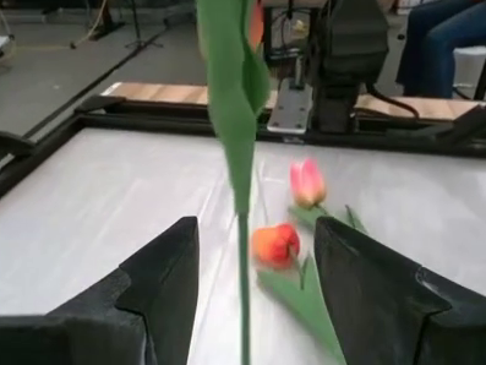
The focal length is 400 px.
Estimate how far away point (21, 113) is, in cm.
268.5
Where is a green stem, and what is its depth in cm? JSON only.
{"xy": [247, 355], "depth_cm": 26.6}
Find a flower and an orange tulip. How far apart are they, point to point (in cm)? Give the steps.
Flower: at (307, 183), depth ≈ 40.3 cm
Orange tulip: at (274, 239), depth ≈ 33.4 cm
Offset in the image plane ≈ 6.2 cm
Depth offset = 40.3 − 33.4 = 6.9 cm
Distance = √(offset in the image plane² + depth offset²) = √(6.2² + 6.9²) = 9.3 cm
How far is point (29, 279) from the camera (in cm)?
34.1
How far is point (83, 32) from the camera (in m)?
4.362
